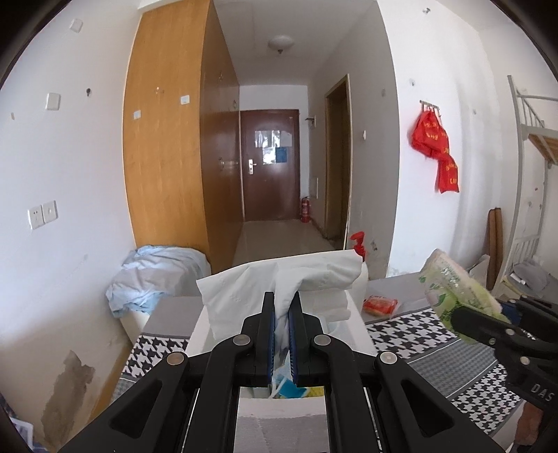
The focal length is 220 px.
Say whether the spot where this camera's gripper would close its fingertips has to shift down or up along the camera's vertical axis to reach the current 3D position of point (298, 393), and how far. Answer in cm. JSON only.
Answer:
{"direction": "down", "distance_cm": 10.7}

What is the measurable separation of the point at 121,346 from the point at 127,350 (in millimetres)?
77

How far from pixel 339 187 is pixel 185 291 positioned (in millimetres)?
2312

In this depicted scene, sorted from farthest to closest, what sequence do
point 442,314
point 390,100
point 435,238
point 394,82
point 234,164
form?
point 234,164 → point 435,238 → point 390,100 → point 394,82 → point 442,314

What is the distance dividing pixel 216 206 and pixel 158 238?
53.3cm

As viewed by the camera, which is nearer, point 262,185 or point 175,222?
point 175,222

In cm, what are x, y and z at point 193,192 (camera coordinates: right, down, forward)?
(-55.0, -31.6, 125.4)

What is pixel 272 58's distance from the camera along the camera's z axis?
2063 mm

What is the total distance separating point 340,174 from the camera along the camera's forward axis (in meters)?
2.64

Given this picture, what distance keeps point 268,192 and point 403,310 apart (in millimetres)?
3542

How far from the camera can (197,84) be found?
99.8 centimetres

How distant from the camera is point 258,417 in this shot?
0.372 ft

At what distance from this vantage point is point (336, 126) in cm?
240.6

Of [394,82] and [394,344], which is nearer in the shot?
[394,344]

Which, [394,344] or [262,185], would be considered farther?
[262,185]

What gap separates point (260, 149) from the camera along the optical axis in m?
3.50

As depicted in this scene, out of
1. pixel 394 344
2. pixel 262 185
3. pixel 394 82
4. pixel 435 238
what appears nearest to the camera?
pixel 394 344

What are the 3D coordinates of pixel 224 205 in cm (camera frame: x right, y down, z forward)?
(-54.0, -35.9, 201.2)

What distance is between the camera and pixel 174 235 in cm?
134.2

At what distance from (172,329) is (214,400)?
1.446 feet

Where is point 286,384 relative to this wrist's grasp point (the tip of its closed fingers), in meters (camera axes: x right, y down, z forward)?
(0.006, 0.099, 0.040)

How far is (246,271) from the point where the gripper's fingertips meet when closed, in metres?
0.03

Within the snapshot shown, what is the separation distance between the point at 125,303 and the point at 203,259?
0.59m

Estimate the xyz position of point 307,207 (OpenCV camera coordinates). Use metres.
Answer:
(0.467, -0.624, 3.744)

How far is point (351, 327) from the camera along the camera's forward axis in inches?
7.96

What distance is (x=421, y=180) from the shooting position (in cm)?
123.3

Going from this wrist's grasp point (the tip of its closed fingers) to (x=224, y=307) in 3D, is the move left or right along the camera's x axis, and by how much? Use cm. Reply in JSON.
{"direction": "left", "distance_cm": 3.6}
